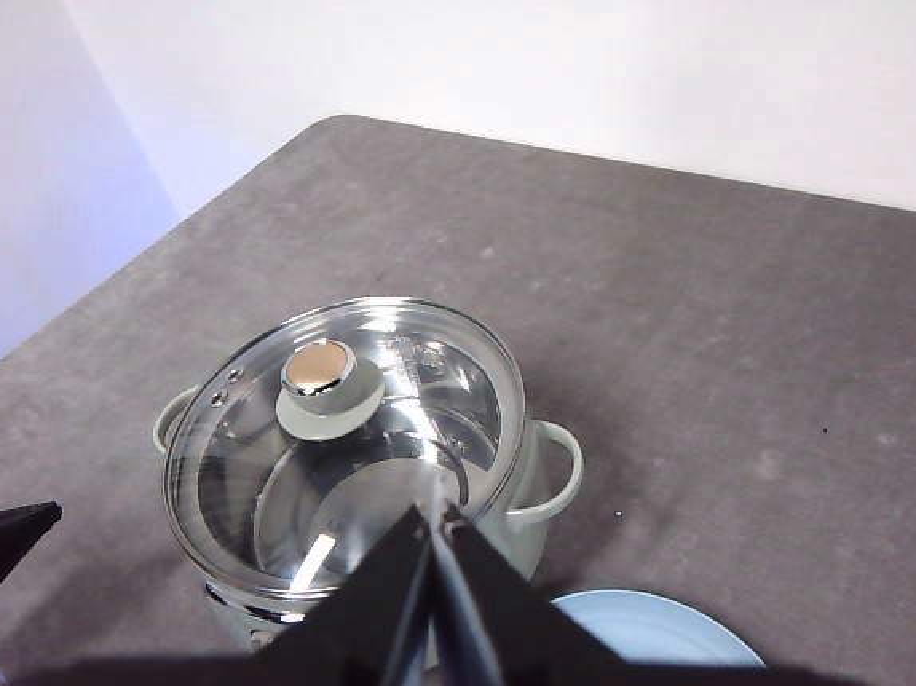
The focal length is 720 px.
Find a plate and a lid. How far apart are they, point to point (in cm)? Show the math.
Plate: at (650, 629), depth ≈ 45.7 cm
Lid: at (369, 407), depth ≈ 42.7 cm
Offset in the image plane ≈ 22.5 cm
Depth offset = 45.7 - 42.7 = 3.0 cm
Straight-line distance = √(offset in the image plane² + depth offset²) = √(22.5² + 3.0²) = 22.7 cm
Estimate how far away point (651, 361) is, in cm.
62.5
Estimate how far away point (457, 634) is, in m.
0.10
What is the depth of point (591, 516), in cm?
53.7
